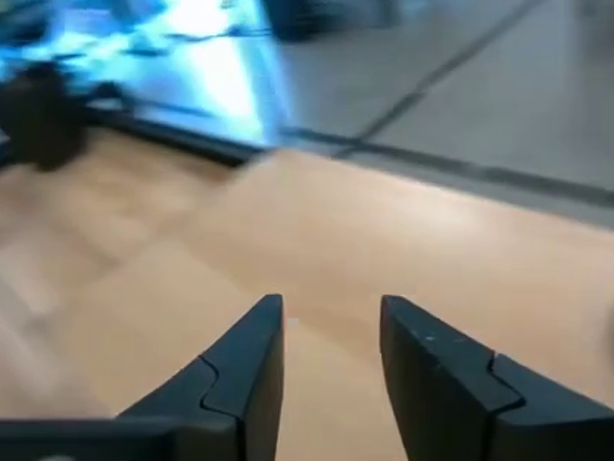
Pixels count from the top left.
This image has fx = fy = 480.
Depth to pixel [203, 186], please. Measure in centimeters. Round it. Approximately 43 cm.
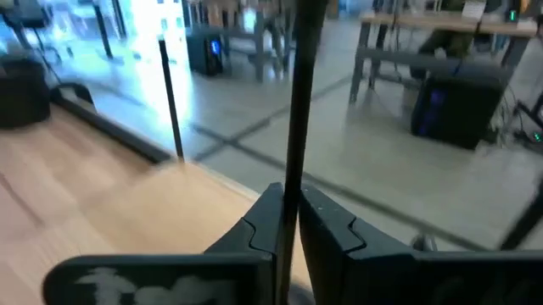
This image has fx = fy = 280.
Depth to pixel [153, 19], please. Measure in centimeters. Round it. Approximately 425 cm.
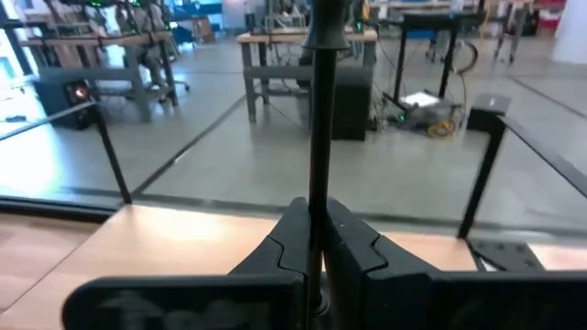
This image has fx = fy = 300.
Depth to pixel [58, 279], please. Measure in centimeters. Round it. Approximately 28 cm.
